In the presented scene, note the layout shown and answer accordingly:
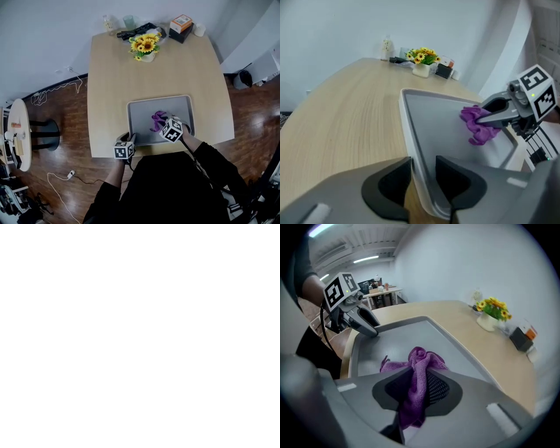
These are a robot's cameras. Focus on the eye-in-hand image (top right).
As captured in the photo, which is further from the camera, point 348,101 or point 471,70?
point 471,70

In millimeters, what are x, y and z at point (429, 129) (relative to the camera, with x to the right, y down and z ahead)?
(19, 33, 158)

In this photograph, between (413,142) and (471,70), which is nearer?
(413,142)

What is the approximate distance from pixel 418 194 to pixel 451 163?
0.059 metres

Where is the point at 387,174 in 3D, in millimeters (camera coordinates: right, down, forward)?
(-27, 50, 56)

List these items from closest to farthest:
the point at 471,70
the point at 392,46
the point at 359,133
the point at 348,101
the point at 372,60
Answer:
the point at 359,133 < the point at 348,101 < the point at 372,60 < the point at 392,46 < the point at 471,70

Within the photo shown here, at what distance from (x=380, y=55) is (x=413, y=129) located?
2.574ft

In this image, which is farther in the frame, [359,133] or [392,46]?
[392,46]

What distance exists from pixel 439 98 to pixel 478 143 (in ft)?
0.583

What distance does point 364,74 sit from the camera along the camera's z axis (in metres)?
0.316

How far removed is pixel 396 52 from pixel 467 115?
2.644ft

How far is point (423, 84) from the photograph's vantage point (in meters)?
0.404

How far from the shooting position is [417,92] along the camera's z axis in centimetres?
24.4

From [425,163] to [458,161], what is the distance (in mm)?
48

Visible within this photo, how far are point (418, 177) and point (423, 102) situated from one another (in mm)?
175

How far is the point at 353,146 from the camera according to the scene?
102 mm

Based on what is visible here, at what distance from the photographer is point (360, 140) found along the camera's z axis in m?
0.112

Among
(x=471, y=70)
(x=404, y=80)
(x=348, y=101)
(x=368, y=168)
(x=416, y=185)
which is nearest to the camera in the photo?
(x=368, y=168)

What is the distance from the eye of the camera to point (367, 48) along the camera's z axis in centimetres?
57.4

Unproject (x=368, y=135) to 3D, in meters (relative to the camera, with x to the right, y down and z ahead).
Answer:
(-0.086, 0.037, 0.124)

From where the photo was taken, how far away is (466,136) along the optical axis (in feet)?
0.557

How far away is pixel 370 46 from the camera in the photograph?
0.576 meters

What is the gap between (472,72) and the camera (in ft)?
3.339
